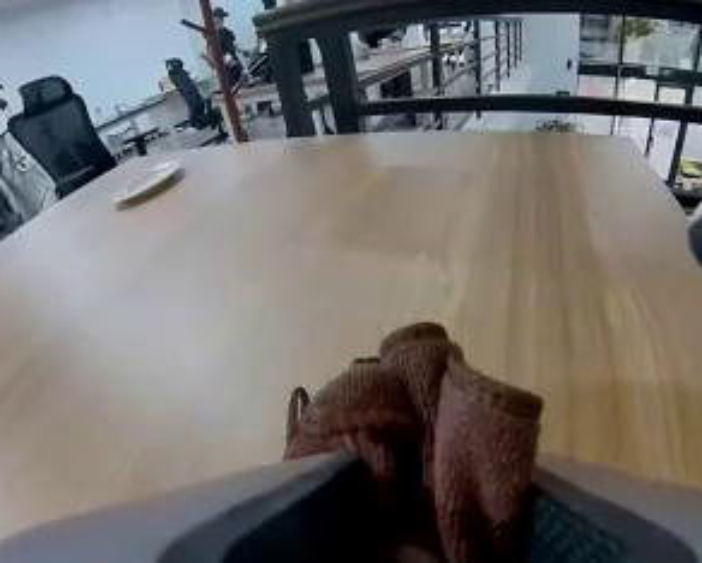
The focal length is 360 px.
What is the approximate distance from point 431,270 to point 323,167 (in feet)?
1.036

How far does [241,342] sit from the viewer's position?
0.276m

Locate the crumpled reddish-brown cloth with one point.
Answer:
[431, 484]

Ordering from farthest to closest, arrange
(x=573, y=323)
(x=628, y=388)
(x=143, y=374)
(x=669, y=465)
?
(x=143, y=374) > (x=573, y=323) > (x=628, y=388) > (x=669, y=465)

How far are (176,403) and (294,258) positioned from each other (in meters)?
0.164

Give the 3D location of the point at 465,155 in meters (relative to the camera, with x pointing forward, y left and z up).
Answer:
(0.468, -0.155, 0.177)

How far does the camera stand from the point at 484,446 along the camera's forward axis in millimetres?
72

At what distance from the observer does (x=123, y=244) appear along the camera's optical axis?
19.11 inches

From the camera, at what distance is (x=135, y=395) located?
258 millimetres

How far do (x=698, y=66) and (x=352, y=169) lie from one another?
18.039 ft

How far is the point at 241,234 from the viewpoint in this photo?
41.6 centimetres

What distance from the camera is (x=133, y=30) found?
12.579 ft

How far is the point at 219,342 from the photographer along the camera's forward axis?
28.1 cm

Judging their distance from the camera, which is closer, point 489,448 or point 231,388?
point 489,448

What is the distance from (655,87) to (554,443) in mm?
5746

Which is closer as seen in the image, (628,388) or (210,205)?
(628,388)

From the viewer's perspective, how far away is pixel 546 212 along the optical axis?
0.313 meters

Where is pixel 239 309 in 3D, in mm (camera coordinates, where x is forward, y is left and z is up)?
(309, 95, -24)
